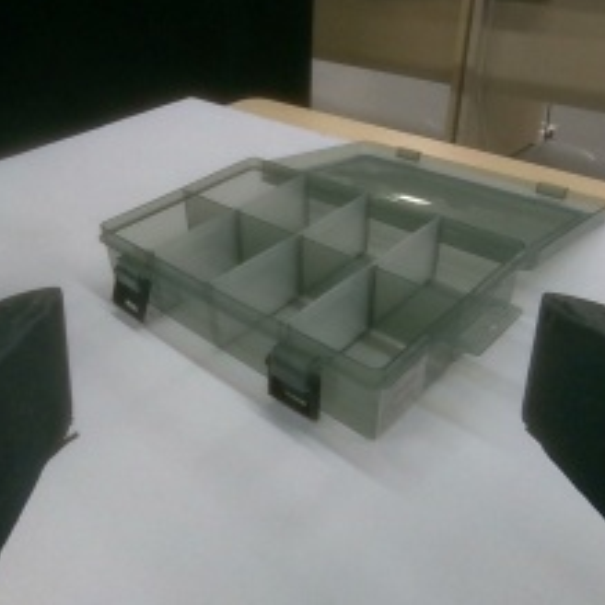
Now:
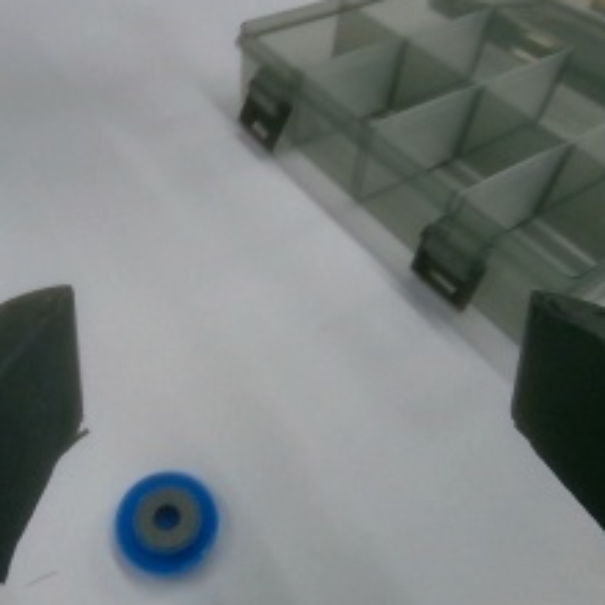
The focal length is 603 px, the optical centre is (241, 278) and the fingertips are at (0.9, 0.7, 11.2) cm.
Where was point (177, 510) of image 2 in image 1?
out of view
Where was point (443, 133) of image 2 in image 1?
[281, 278]
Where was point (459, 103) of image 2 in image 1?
[285, 251]
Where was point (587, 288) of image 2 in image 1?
[397, 374]
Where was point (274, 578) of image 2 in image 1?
out of view
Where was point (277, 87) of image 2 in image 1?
[136, 268]
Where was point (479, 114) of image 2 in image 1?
[306, 257]
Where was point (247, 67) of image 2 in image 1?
[112, 257]
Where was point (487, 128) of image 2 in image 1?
[318, 266]
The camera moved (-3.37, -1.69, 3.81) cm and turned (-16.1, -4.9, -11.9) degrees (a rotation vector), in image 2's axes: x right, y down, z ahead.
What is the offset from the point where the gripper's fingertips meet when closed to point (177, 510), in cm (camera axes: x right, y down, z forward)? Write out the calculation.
Match in image 1: out of view, so can't triangulate
Estimated depth ≈ 17.5 cm
Right of the camera = (x - centre x) · depth / focal length = (177 - 241) · 17.5 / 603 = -1.9 cm
Down from the camera = (y - centre y) · depth / focal length = (510 - 278) · 17.5 / 603 = 6.7 cm
Offset = (right, down, depth) - fingertips = (-1.9, 6.7, 17.5) - (0.9, 0.7, 11.2) = (-2.8, 6.0, 6.3) cm
Between the fingers? no
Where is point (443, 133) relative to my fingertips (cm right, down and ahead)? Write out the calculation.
Match in image 1: (281, 278)
Lens distortion: small
Corrected for the turn = (281, 278) rotated by (16.1, 4.9, 11.9) degrees = (353, 119)
Parallax in x = 353 - 443 = -90 px
Pixels from centre = 353 - 241 = 112 px
Depth = (focal length · move right - pixels from centre · move ahead) / parallax = (603 · (-3.37) - 112 · 3.81) / (-90) = (-2032.11 - 426.72) / (-90) = -2458.83 / (-90) = 27.3 cm
Right of the camera = (x - centre x) · depth / focal length = (443 - 241) · 27.3 / 603 = 9.1 cm
Down from the camera = (y - centre y) · depth / focal length = (133 - 278) · 27.3 / 603 = -6.6 cm
Offset = (right, down, depth) - fingertips = (9.1, -6.6, 27.3) - (0.9, 0.7, 11.2) = (8.2, -7.3, 16.1) cm
Between the fingers? no
